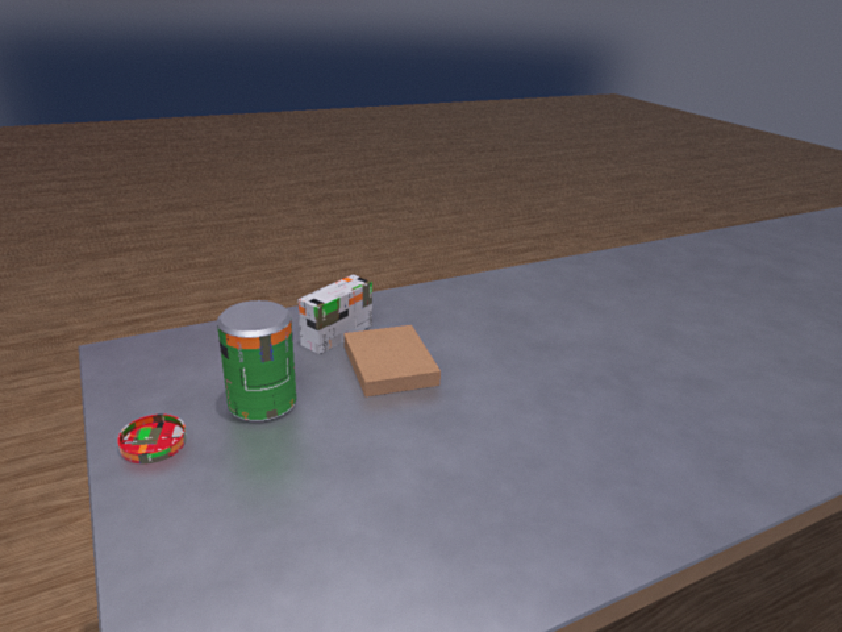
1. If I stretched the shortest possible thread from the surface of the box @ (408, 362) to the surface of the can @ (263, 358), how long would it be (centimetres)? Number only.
7.4
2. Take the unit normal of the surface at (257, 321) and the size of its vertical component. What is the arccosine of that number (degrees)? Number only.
0
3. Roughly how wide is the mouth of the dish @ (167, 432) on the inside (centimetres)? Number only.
5.9
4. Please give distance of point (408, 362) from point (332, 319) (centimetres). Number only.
11.7
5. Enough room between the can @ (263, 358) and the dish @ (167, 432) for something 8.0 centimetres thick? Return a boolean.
false
